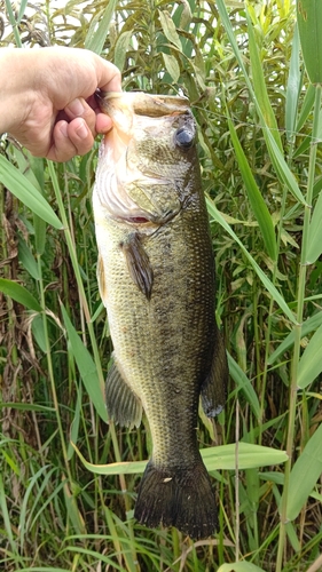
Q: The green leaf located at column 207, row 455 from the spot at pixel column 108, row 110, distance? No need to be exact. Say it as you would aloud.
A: Twelve inches
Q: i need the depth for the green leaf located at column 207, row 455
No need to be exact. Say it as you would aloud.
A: Twenty-nine inches
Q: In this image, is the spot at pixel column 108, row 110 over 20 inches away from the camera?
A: Yes
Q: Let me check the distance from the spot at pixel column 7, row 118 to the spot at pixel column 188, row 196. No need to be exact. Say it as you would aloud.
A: Seven inches
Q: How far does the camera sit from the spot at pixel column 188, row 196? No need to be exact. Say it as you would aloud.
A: Twenty-seven inches
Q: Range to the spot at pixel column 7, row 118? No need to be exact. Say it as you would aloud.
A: Twenty-eight inches
